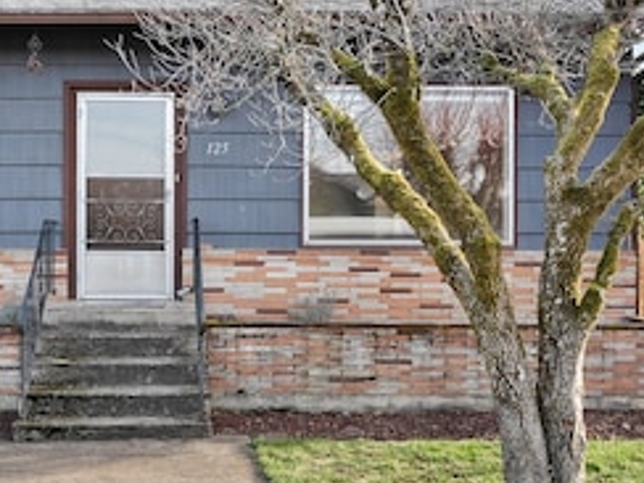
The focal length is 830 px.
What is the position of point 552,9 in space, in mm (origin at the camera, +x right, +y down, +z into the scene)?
(1417, -1477, 5588)

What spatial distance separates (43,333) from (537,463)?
15.4 ft

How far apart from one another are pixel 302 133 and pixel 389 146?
2.75ft

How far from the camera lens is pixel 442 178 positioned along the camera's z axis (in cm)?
386

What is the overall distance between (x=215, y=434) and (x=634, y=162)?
3.87 m

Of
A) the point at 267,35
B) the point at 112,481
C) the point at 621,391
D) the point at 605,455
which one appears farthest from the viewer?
the point at 621,391

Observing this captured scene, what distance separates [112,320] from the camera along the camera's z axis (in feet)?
23.8

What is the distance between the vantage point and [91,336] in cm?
704

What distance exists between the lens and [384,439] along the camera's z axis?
6.59 metres

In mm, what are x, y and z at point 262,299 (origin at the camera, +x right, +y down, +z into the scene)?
(-618, 569, 8126)

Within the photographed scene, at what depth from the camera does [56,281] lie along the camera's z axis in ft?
25.8

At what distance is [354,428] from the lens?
22.7 feet

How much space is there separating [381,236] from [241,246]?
138cm

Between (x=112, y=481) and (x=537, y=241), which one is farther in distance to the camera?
(x=537, y=241)

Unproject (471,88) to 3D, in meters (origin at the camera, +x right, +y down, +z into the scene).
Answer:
(1.39, -1.49, 8.43)

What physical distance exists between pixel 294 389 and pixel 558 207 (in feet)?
13.4

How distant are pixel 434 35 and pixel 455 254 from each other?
2.05 meters

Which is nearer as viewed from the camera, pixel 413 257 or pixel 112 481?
pixel 112 481

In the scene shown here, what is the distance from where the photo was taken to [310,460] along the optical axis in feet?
18.8

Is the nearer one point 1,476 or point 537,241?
point 1,476

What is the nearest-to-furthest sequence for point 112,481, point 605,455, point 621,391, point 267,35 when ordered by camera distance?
point 267,35, point 112,481, point 605,455, point 621,391

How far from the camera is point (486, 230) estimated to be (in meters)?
3.75

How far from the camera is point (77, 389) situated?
6481mm
